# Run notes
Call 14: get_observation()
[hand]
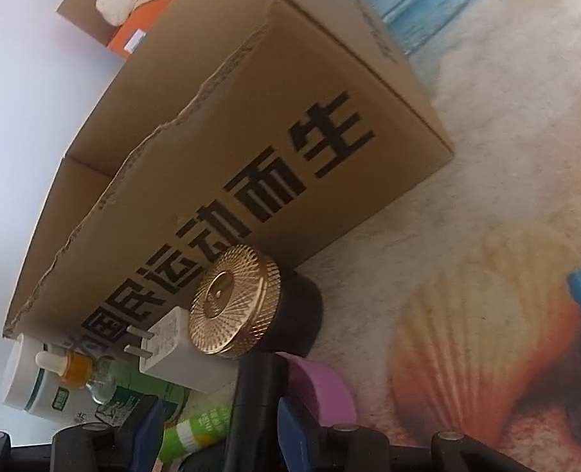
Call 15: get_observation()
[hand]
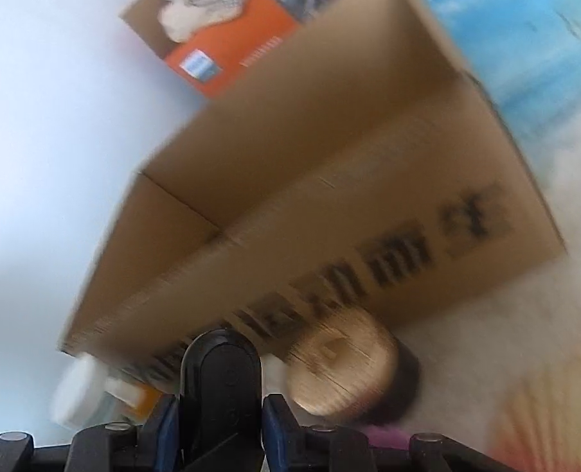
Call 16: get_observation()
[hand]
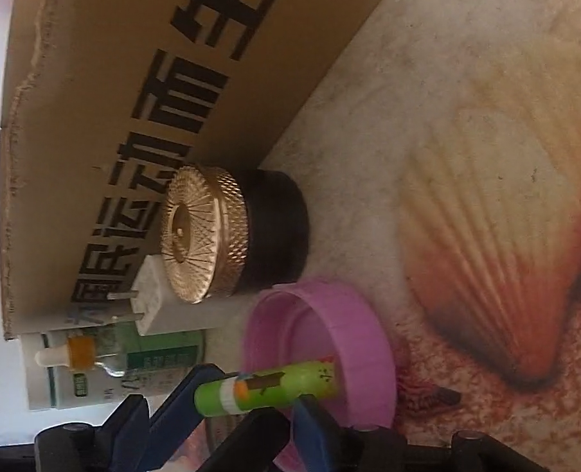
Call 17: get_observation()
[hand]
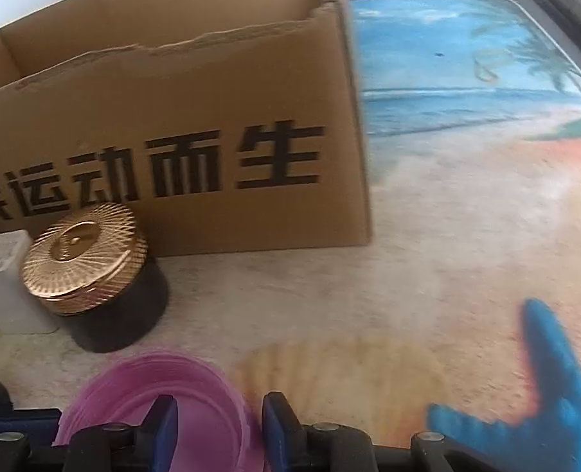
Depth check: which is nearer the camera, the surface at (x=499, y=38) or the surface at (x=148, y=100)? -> the surface at (x=148, y=100)
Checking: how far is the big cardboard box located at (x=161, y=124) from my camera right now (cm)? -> 17.5 cm
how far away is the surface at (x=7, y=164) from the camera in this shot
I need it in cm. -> 19.3 cm
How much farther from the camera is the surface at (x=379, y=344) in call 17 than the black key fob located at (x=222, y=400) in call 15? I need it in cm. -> 5.4 cm
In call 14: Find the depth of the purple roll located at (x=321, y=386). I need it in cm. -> 17.1 cm
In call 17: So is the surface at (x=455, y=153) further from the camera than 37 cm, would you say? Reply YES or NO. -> NO
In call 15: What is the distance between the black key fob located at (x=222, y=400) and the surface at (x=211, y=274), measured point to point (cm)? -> 11.0 cm
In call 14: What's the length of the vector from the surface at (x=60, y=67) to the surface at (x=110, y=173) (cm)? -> 107.1 cm
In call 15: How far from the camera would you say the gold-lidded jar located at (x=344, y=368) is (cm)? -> 21.0 cm
